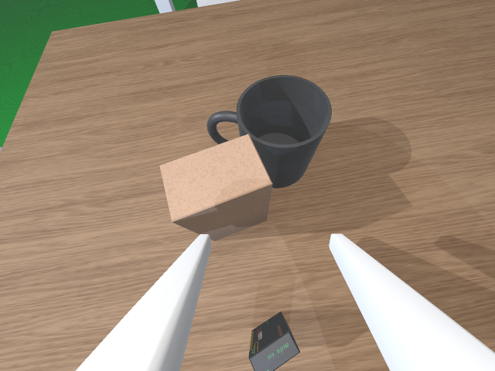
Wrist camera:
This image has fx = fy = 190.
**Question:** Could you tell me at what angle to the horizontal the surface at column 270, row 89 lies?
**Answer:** Approx. 90°.

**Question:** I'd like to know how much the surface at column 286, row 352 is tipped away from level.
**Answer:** Approx. 0°.

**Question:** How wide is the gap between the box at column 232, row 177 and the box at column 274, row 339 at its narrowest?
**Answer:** Approx. 8.4cm.

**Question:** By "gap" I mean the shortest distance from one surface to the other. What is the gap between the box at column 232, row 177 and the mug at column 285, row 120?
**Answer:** Approx. 1.1cm.

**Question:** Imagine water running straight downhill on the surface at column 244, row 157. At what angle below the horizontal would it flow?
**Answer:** Approx. 0°.

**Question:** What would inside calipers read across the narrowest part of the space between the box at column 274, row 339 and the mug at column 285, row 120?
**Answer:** Approx. 12.5cm.

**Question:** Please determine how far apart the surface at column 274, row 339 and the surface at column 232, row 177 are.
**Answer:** Approx. 11.4cm.

